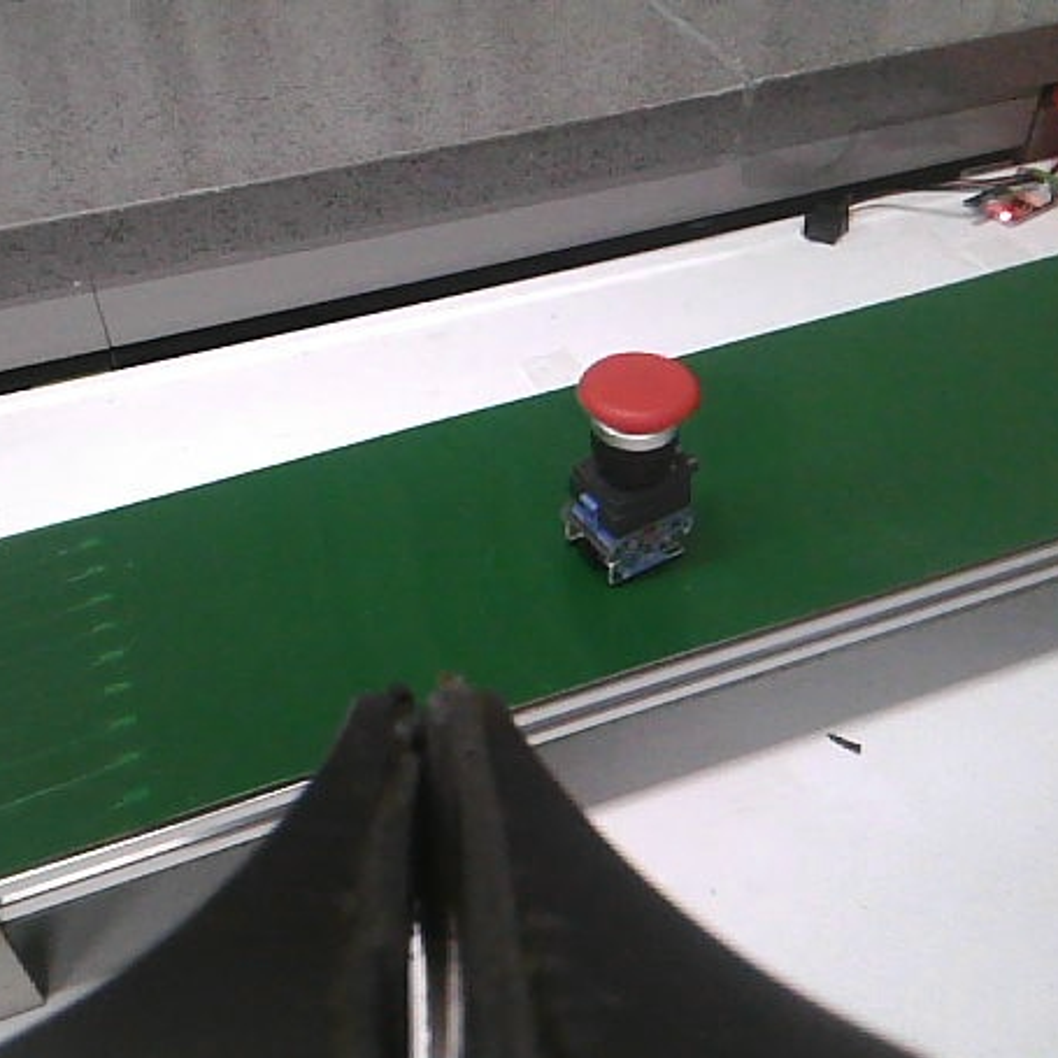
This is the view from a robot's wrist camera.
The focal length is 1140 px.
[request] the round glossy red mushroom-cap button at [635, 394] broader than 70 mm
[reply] No.
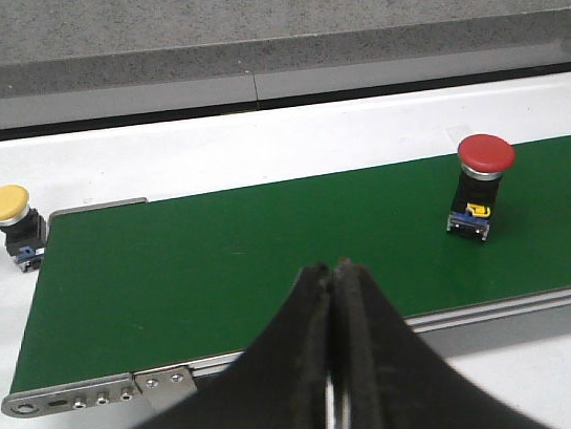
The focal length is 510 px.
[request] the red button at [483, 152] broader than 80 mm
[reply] No.
